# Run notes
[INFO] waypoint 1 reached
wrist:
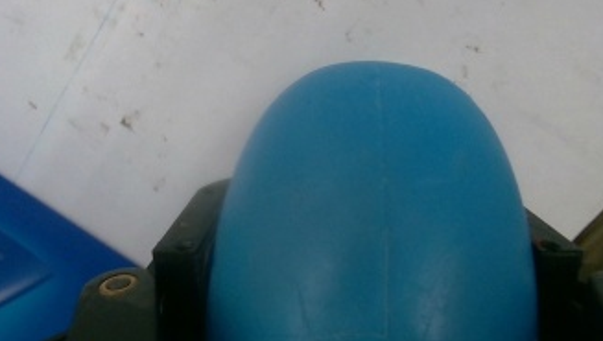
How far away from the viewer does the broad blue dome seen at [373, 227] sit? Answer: 3 inches
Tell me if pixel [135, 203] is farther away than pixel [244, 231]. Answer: Yep
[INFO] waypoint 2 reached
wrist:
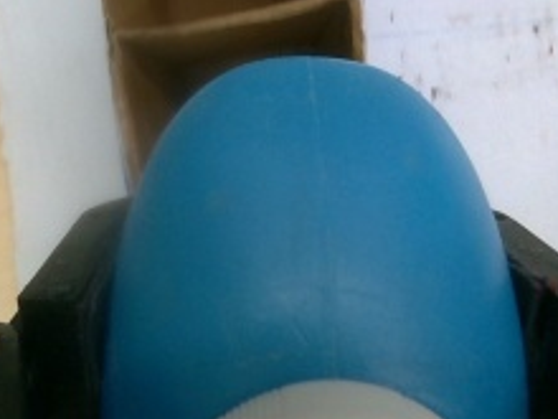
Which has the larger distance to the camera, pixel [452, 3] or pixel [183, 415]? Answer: Pixel [452, 3]
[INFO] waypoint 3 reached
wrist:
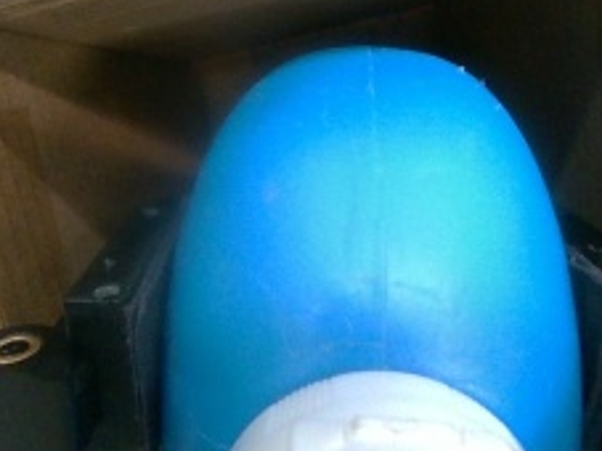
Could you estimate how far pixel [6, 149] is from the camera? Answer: 4 inches
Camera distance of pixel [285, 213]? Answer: 3 inches
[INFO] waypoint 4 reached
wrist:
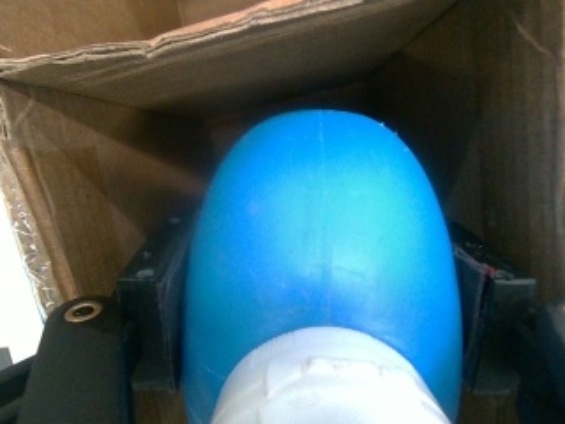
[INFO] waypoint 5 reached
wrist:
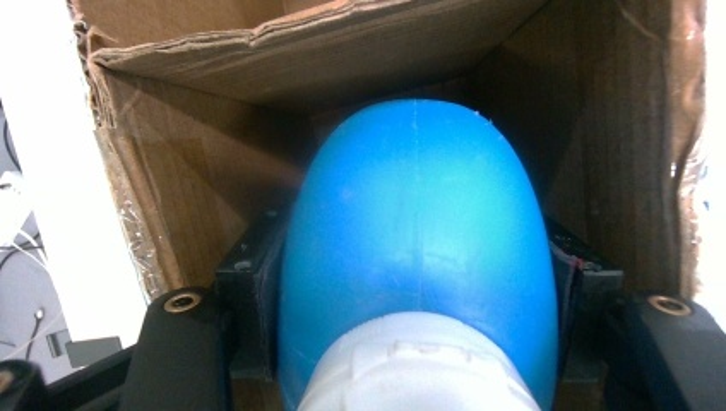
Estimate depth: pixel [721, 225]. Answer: 8 inches
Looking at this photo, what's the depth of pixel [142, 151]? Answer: 3 inches
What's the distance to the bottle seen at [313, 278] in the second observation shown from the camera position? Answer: 3 inches
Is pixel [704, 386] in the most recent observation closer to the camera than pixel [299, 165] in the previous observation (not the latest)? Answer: Yep
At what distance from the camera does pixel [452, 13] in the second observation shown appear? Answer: 15 inches
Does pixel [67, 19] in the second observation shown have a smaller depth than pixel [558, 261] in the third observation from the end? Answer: Nope
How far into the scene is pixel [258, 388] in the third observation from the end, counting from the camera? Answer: 3 inches
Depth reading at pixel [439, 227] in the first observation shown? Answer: 3 inches
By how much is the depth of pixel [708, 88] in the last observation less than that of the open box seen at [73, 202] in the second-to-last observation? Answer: 1 inch
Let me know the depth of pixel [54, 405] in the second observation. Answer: 3 inches
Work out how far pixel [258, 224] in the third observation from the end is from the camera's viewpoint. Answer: 3 inches
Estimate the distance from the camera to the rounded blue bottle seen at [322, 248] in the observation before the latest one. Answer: 3 inches
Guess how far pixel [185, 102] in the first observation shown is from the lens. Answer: 9 inches
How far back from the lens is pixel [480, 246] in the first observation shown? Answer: 3 inches
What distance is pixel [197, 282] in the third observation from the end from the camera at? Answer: 3 inches
